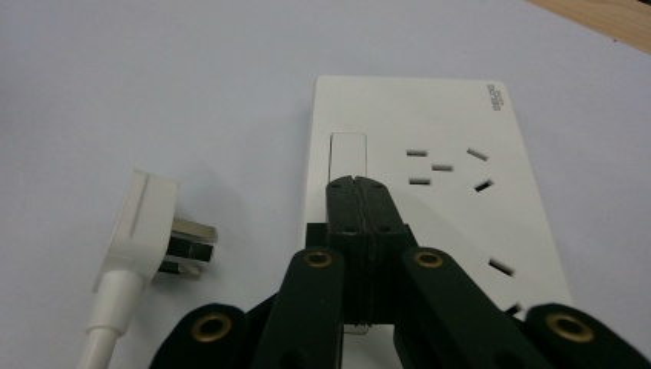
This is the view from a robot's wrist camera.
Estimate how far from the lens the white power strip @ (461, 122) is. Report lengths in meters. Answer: ~0.136 m
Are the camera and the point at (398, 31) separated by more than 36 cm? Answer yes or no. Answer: no
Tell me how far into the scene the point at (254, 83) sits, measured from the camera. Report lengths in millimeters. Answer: ~183 mm
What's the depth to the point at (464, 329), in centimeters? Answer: ~5.0 cm
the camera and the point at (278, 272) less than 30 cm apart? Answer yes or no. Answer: yes
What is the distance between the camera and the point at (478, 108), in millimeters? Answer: ~139 mm
